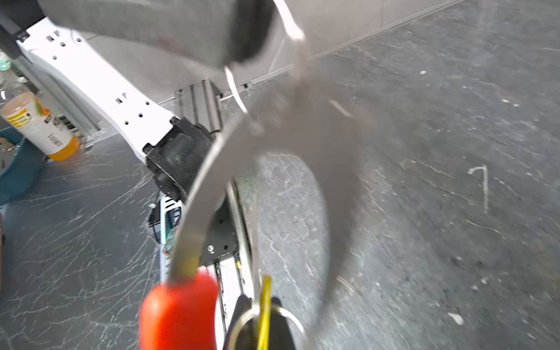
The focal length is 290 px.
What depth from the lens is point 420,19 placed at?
623 millimetres

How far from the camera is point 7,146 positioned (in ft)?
1.941

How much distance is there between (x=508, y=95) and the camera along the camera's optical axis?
1.547 feet

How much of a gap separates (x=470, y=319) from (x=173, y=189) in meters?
0.351

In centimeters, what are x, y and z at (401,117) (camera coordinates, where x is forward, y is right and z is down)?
(48.9, 19.8, -9.1)

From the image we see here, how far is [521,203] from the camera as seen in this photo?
382mm

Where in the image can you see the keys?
[263, 333]

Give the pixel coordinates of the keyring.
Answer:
[199, 193]

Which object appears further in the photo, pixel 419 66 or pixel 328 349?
pixel 419 66

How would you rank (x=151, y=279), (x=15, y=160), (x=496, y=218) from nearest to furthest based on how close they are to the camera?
1. (x=496, y=218)
2. (x=151, y=279)
3. (x=15, y=160)

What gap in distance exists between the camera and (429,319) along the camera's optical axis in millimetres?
337

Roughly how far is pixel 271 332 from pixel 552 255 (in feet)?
1.315

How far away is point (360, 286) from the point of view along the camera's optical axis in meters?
0.367

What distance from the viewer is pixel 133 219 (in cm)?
48.3

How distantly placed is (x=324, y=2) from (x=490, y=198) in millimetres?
478

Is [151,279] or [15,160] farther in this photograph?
[15,160]

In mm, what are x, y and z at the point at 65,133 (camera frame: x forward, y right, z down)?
(587, -458, -84)

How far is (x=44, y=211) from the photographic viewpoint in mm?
535

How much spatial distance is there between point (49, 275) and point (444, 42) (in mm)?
795
